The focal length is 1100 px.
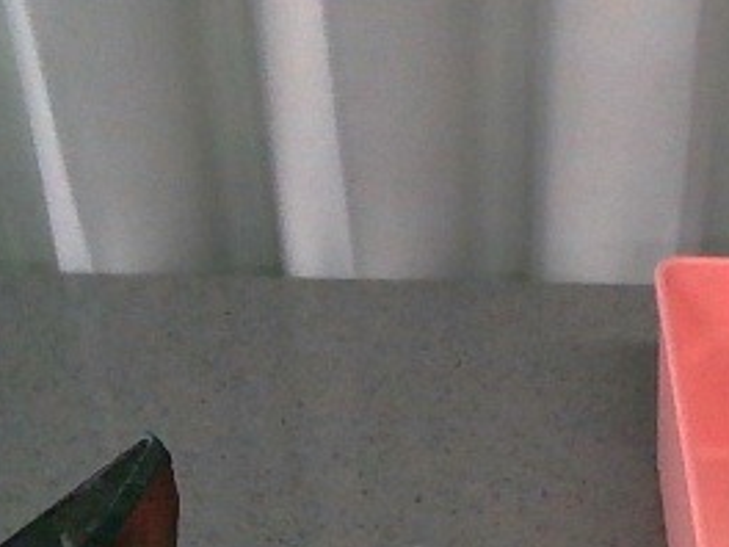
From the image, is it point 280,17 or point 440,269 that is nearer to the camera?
point 280,17

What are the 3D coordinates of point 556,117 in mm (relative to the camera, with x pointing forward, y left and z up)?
(615, -109, 89)

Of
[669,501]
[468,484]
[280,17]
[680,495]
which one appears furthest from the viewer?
[280,17]

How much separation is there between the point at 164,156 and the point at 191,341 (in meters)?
0.118

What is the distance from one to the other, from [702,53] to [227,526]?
0.341m

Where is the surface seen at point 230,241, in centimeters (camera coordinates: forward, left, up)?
(72.0, 8.3, 2.1)

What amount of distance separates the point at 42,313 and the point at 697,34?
40.4cm

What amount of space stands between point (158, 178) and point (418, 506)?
283mm

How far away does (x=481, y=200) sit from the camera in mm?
668

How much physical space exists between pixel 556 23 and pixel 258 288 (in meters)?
0.241

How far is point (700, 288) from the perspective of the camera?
478mm

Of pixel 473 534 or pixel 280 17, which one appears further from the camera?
pixel 280 17

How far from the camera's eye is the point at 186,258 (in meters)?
0.719

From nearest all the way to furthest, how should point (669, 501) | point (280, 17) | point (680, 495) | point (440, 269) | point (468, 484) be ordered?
point (680, 495) → point (669, 501) → point (468, 484) → point (280, 17) → point (440, 269)

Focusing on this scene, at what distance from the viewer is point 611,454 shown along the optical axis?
1.723 feet

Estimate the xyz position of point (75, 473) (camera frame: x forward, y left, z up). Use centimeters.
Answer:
(54.3, 13.3, -9.3)

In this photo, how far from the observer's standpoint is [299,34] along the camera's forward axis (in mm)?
596

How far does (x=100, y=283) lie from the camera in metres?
0.695

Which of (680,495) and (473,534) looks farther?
(473,534)

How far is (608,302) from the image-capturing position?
0.648 metres

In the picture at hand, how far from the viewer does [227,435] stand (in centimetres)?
56.1

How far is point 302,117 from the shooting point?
0.626 meters

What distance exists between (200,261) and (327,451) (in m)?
0.220
